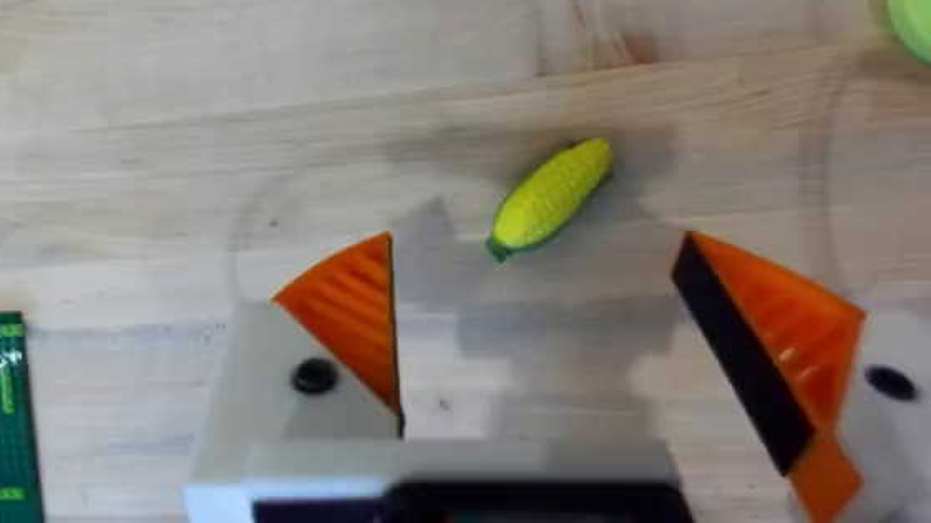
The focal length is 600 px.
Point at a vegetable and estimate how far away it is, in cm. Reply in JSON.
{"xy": [550, 195], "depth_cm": 34.3}
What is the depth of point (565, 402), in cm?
37.7
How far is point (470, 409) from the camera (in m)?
0.387
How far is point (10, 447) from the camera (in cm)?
44.7
